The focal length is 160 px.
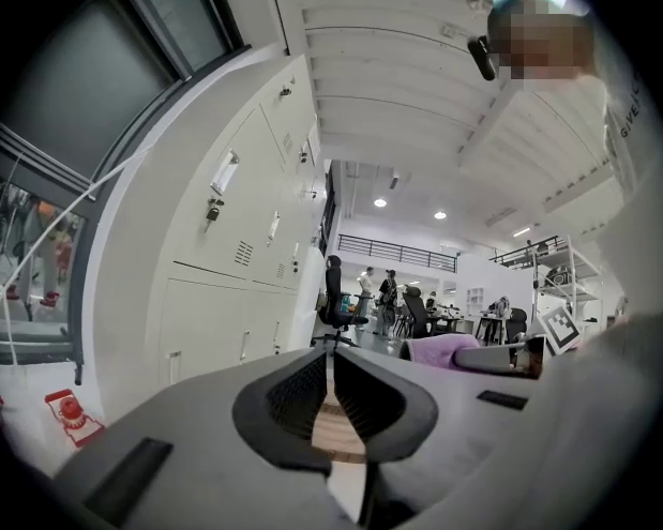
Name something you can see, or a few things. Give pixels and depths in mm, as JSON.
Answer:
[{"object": "lockers", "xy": [237, 269], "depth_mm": 428}]

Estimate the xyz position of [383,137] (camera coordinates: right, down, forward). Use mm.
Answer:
(668, -1624, 1686)

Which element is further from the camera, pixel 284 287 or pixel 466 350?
pixel 284 287

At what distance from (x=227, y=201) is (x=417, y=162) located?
223.7 centimetres

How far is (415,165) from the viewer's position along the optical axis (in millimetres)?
1709

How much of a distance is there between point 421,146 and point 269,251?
2.266 metres

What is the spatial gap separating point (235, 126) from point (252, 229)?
289mm

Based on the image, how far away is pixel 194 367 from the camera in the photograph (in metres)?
0.283

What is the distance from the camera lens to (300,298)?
1.131 m

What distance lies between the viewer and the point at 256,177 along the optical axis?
1.387ft

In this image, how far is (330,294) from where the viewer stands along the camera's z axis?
2044mm

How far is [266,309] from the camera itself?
2.145 feet

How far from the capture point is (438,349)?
7.46 inches

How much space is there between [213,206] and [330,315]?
6.027 feet

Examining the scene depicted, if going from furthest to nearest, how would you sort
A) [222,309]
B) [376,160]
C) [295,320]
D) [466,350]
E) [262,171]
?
[376,160] → [295,320] → [262,171] → [222,309] → [466,350]

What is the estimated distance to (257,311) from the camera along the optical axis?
0.580 m

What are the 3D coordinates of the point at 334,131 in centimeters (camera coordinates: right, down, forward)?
(4.4, -176.7, 176.7)

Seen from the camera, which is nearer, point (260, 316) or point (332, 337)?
point (260, 316)
